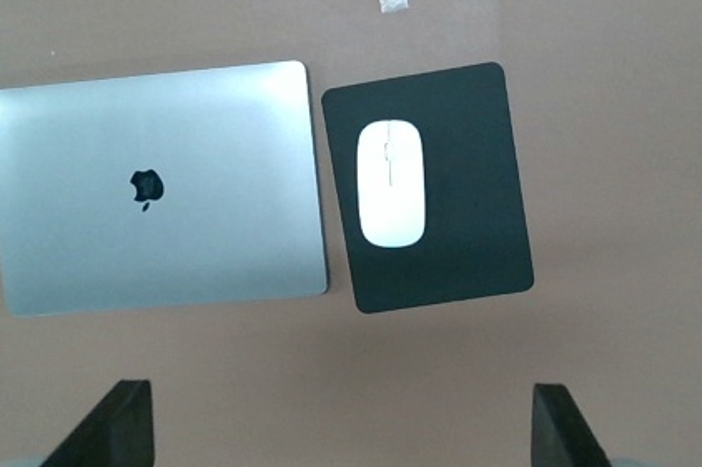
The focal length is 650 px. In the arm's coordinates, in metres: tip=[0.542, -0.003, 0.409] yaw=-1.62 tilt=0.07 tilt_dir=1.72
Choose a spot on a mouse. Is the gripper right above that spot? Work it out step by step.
Mouse: pixel (391, 183)
Going straight down, the gripper lands at: (404, 179)
Offset right in the picture ≈ -0.012 m
Offset up in the picture ≈ -0.004 m
Picture right, in the arm's axes = (cos(yaw), sin(yaw)) = (cos(-1.62), sin(-1.62)) = (-0.049, -0.999)
Picture up, in the arm's axes = (-sin(yaw), cos(yaw)) = (0.999, -0.049)
Move = offset right × picture right + offset up × picture up = -0.012 × (-0.049, -0.999) + (-0.004) × (0.999, -0.049) = (-0.003, 0.012) m
Target = tip + move = (0.542, -0.003) + (-0.003, 0.012) = (0.539, 0.009) m
Distance to move = √((-0.003)² + 0.012²) = 0.012 m
Lined up (within 0.02 m)? 0.012 < 0.02, so yes
